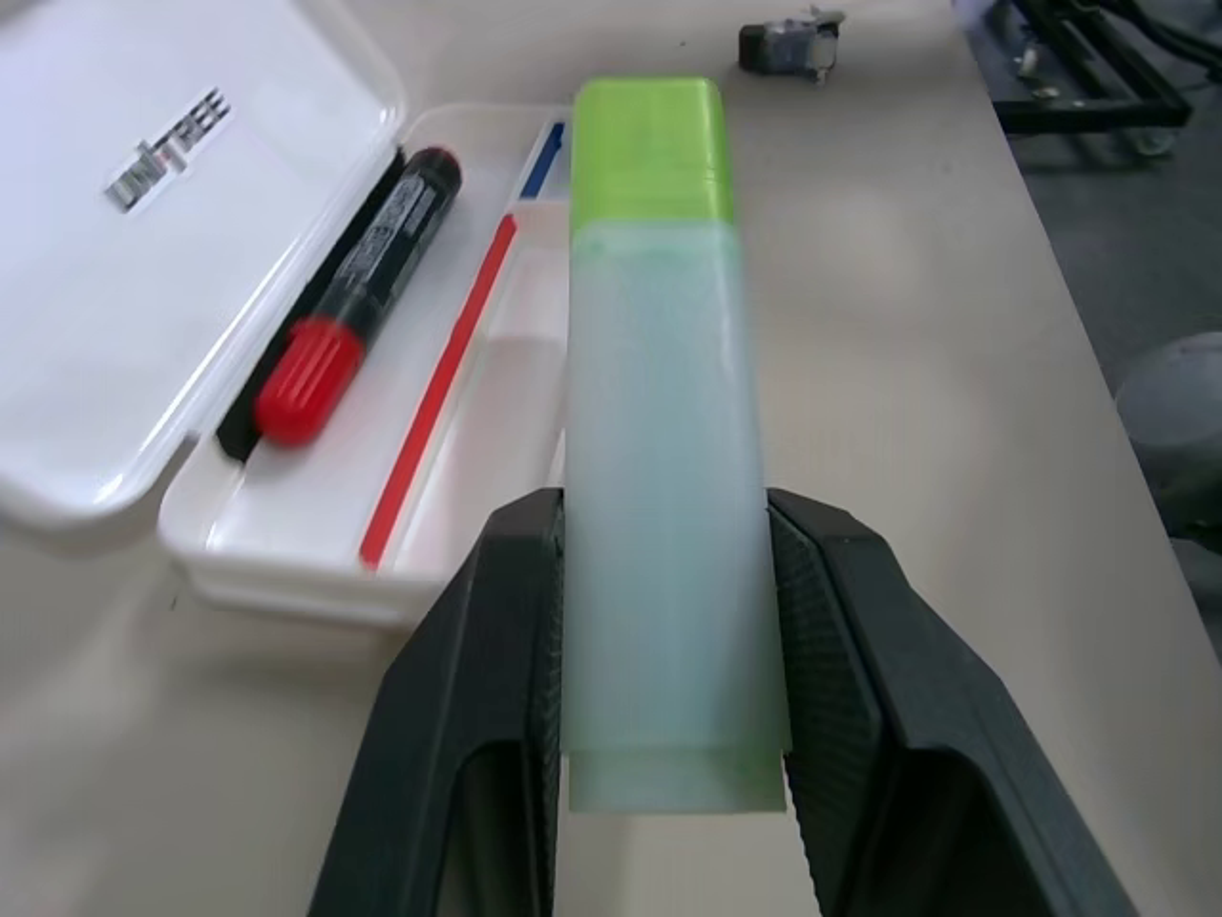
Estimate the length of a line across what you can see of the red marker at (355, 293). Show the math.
True span ≈ 1.6 cm
Endpoints: (333, 281), (388, 312)
Span in the image = √((388 − 333)² + (312 − 281)²) = 63 px
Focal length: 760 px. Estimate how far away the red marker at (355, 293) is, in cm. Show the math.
Depth = focal length × true span ÷ span in the image = 760 × 1.6 ÷ 63 = 19.3 cm
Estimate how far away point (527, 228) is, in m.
0.231
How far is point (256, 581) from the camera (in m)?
0.150
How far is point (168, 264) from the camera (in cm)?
18.7
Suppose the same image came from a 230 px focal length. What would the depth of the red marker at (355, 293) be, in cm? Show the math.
Depth = focal length × true span ÷ span in the image = 230 × 1.6 ÷ 63 = 5.8 cm
